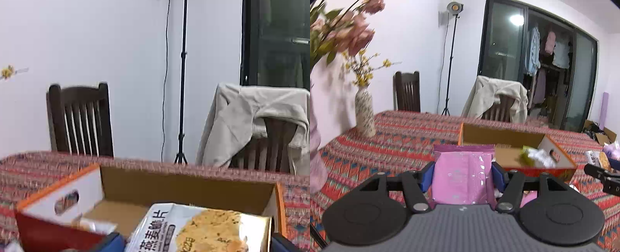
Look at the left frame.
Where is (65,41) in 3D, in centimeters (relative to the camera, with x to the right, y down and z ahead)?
(-37.7, -36.0, 113.7)

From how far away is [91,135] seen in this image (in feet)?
4.283

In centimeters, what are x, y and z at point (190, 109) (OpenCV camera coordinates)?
(24.7, -11.4, 202.1)

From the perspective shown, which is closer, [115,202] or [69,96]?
[115,202]

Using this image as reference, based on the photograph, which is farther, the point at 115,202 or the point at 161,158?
the point at 161,158

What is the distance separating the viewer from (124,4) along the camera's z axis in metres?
1.548

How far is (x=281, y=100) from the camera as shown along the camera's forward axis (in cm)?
119.0

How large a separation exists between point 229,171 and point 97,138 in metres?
0.773

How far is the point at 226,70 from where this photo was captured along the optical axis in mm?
1990

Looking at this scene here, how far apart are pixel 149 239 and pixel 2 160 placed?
874 millimetres

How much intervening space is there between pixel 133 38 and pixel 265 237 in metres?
1.649

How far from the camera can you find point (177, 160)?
2067mm

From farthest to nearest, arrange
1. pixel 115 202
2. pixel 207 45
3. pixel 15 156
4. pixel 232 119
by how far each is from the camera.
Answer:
pixel 207 45 > pixel 232 119 > pixel 15 156 > pixel 115 202

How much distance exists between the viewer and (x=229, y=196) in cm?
46.0

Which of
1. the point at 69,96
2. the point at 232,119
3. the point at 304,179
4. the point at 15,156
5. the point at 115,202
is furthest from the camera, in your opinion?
the point at 232,119

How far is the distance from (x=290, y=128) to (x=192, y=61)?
3.219 ft

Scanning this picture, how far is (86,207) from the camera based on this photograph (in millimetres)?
494

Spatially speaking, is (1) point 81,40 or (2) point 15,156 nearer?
(2) point 15,156

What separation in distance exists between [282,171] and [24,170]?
41.70 inches

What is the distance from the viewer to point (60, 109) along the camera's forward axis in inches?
42.03

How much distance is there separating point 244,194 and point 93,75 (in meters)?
1.051

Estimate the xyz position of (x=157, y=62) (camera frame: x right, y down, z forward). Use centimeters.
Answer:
(1.0, -42.7, 193.8)

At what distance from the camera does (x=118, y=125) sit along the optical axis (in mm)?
1571
